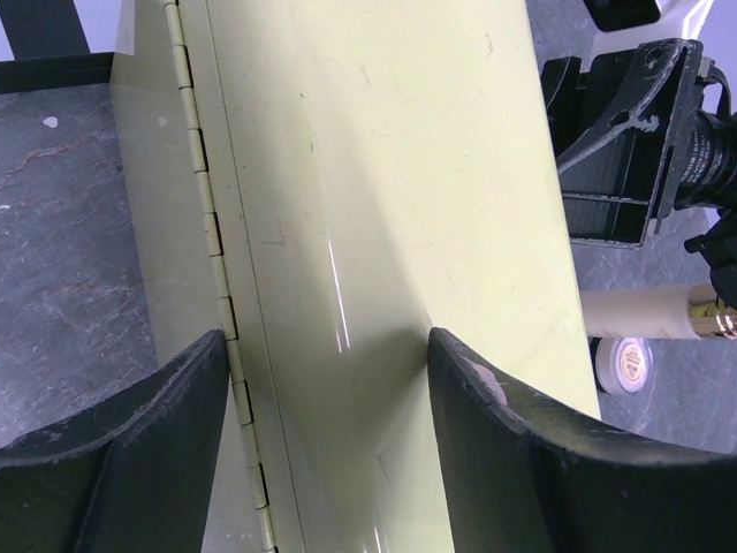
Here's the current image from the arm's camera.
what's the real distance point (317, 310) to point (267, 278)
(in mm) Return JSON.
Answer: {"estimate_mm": 18}
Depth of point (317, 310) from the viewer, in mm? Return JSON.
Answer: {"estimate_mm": 137}
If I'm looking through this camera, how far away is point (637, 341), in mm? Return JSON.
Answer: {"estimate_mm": 493}
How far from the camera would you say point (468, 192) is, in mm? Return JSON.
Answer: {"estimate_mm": 169}
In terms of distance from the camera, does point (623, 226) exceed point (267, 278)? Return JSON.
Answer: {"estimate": true}
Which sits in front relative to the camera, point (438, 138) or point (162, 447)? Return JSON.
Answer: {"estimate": "point (162, 447)"}
